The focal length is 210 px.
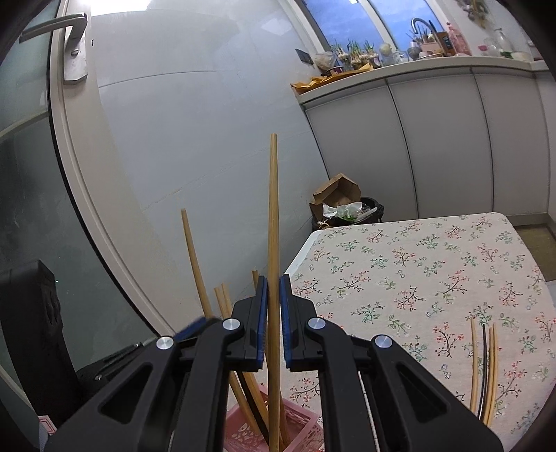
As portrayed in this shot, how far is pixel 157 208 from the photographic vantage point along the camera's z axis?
1.290 ft

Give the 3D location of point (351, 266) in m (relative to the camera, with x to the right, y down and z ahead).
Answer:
(0.165, 0.078, 0.435)

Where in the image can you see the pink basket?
[299,433]

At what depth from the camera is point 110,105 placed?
28.6 centimetres

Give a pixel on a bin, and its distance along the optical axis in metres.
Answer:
(348, 212), 0.673 metres

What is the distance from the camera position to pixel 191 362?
61 millimetres

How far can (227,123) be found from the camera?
53.7 centimetres

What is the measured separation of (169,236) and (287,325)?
1.321 feet

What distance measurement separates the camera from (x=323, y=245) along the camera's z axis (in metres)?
0.54

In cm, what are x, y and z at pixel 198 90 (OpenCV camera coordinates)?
(-20.1, -37.5, 45.8)

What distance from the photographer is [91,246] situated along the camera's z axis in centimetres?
20.1

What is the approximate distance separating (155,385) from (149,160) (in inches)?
17.47

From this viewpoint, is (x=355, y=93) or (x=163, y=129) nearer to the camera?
(x=163, y=129)

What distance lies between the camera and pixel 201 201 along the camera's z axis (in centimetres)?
47.5

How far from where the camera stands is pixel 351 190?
0.80m

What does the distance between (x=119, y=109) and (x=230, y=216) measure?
1.266 feet

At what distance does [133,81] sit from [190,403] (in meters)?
0.56

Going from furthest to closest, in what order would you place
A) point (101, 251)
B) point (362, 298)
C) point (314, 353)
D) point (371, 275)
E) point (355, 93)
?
point (355, 93) → point (371, 275) → point (362, 298) → point (101, 251) → point (314, 353)

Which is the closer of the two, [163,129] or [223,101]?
[163,129]
